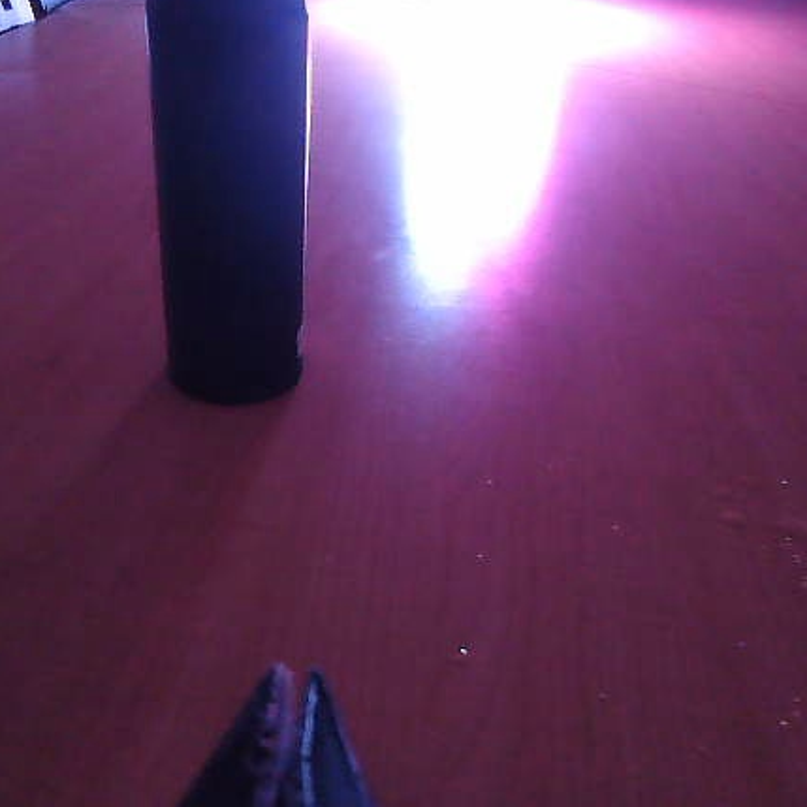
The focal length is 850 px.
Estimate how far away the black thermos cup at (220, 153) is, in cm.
32.3
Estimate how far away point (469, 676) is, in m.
0.250
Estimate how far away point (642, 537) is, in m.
0.301
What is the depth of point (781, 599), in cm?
27.8
